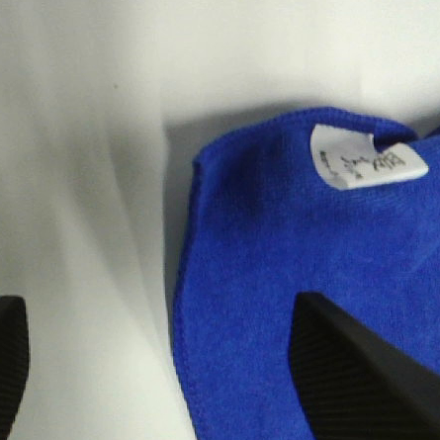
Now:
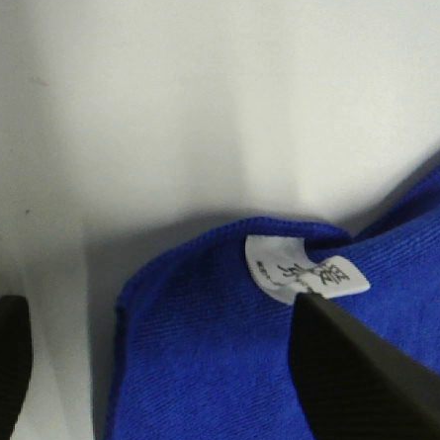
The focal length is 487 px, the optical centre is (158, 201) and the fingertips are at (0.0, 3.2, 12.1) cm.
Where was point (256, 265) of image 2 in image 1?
[319, 154]
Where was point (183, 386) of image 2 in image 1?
[246, 262]
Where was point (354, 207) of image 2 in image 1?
[423, 107]
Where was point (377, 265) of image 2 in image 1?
out of view
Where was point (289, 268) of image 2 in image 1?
[352, 160]
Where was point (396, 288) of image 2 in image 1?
out of view
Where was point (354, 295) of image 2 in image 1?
[408, 181]
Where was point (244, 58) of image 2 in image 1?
out of view
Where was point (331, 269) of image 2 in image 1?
[387, 156]
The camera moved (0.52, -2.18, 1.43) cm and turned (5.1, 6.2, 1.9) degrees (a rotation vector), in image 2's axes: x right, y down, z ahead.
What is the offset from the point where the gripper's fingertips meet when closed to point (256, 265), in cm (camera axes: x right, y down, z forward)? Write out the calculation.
Match in image 1: (319, 154)
Lens distortion: small
With the camera's turn undone = (319, 154) rotated by (-5.1, -6.2, -1.9) degrees = (261, 194)
Parallax in y = 194 − 265 = -71 px
Pixels from centre = 194 − 201 = -7 px
Depth = (focal length × move down − pixels from centre × move ahead) / parallax = (487 × (-2.18) − (-7) × 1.43) / (-71) = (-1061.66 − (-10.01)) / (-71) = -1051.65 / (-71) = 14.8 cm
Right of the camera = (x − centre x) × depth / focal length = (256 − 158) × 14.8 / 487 = 3.0 cm
Down from the camera = (y − centre y) × depth / focal length = (265 − 201) × 14.8 / 487 = 1.9 cm
From the fingertips = (right, down, depth) − fingertips = (3.0, 1.9, 14.8) − (0.0, 3.2, 12.1) = (3.0, -1.3, 2.7) cm
Between the fingers? no
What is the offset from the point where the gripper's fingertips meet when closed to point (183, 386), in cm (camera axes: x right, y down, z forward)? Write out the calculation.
Match in image 1: (246, 262)
Lens distortion: small
With the camera's turn undone = (246, 262) rotated by (-5.1, -6.2, -1.9) degrees = (196, 303)
Parallax in y = 303 − 386 = -83 px
Pixels from centre = 303 − 201 = 102 px
Depth = (focal length × move down − pixels from centre × move ahead) / parallax = (487 × (-2.18) − 102 × 1.43) / (-83) = (-1061.66 − 145.86) / (-83) = -1207.52 / (-83) = 14.5 cm
Right of the camera = (x − centre x) × depth / focal length = (183 − 158) × 14.5 / 487 = 0.7 cm
Down from the camera = (y − centre y) × depth / focal length = (386 − 201) × 14.5 / 487 = 5.5 cm
From the fingertips = (right, down, depth) − fingertips = (0.7, 5.5, 14.5) − (0.0, 3.2, 12.1) = (0.7, 2.3, 2.4) cm
Between the fingers? no
